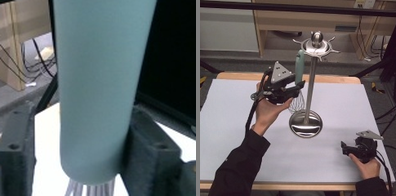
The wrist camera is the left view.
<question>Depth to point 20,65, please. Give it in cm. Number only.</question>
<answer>167</answer>
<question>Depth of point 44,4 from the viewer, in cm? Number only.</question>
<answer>162</answer>
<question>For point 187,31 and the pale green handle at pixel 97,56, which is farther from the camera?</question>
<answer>point 187,31</answer>
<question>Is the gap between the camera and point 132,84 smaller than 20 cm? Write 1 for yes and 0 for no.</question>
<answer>1</answer>
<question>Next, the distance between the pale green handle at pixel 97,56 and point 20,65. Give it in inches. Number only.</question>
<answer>66</answer>
